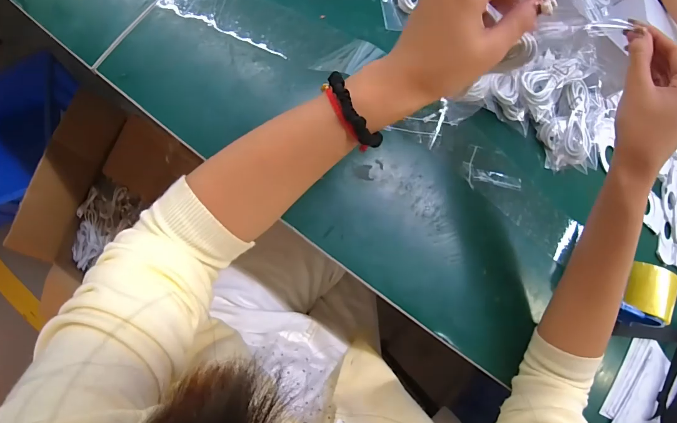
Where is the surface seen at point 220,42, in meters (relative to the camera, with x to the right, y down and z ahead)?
(-0.112, -0.162, 0.328)

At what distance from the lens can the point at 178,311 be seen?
0.766 ft

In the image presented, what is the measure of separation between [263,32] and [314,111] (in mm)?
143

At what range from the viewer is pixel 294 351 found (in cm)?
44.9

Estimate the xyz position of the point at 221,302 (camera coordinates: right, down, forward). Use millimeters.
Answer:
(-149, 115, 463)

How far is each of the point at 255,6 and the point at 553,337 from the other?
42.8 centimetres

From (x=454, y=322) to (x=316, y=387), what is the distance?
7.35 inches

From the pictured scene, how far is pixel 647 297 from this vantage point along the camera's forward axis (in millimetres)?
327

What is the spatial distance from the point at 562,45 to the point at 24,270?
139.2cm

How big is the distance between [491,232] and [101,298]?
13.75 inches

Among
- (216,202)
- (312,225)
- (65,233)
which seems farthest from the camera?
(65,233)

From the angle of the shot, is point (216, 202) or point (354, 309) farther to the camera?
point (354, 309)

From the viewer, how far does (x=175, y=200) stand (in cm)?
27.0

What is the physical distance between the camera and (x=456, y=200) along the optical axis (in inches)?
14.21

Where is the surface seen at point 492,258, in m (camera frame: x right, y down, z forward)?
(0.157, 0.047, 0.370)

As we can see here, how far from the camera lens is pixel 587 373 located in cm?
28.8

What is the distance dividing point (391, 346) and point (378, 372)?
2.757 ft

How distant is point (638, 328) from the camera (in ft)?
1.322

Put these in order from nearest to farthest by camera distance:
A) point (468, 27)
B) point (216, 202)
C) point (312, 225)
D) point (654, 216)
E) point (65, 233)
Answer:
point (468, 27)
point (216, 202)
point (312, 225)
point (654, 216)
point (65, 233)

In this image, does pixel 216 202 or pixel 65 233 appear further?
pixel 65 233

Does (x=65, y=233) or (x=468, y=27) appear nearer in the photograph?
(x=468, y=27)

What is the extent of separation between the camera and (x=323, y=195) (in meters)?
0.335

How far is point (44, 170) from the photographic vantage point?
654 mm
